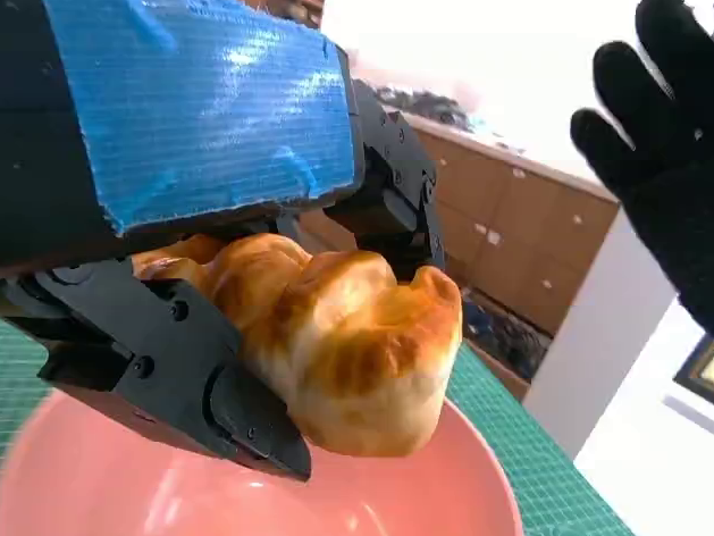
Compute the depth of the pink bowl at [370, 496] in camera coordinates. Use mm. About 250 mm.
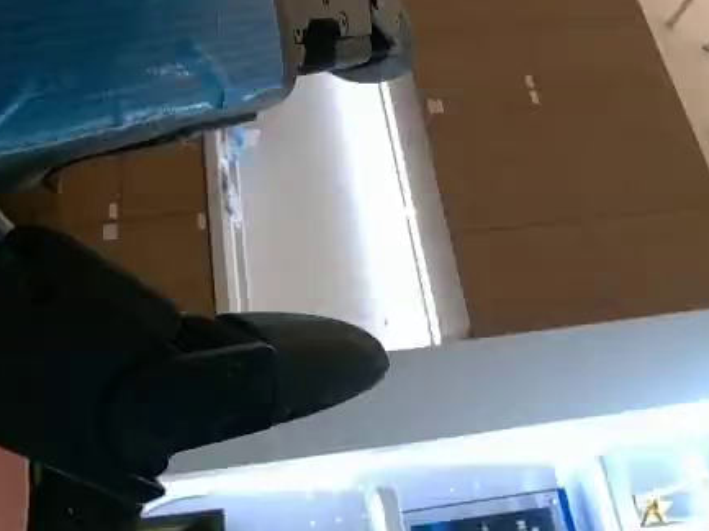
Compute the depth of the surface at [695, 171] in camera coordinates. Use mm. About 2067 mm.
